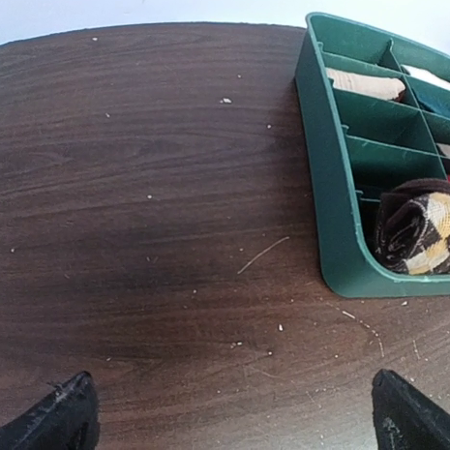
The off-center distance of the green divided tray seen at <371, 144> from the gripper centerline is 11.2 cm right.
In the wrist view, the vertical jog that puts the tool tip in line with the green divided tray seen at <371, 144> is 4.4 cm up.
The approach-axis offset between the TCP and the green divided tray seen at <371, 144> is 19.6 cm.
